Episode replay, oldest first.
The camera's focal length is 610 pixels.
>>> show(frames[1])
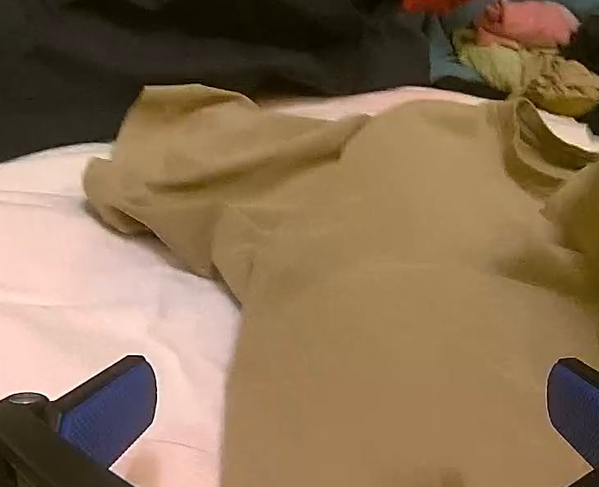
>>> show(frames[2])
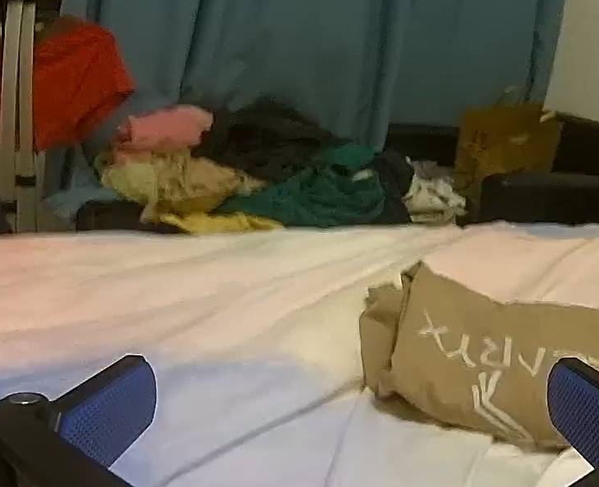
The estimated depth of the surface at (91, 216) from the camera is 131.3 centimeters.
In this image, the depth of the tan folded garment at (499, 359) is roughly 45.8 centimeters.
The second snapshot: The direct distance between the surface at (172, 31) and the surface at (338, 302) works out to 121.3 centimeters.
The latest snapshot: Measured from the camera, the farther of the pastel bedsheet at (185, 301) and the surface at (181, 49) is the surface at (181, 49).
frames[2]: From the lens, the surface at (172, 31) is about 154.9 centimeters away.
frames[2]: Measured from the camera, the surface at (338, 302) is 58.3 centimeters away.
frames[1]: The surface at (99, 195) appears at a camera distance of 32.7 centimeters.
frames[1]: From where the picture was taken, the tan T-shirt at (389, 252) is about 32.8 centimeters away.
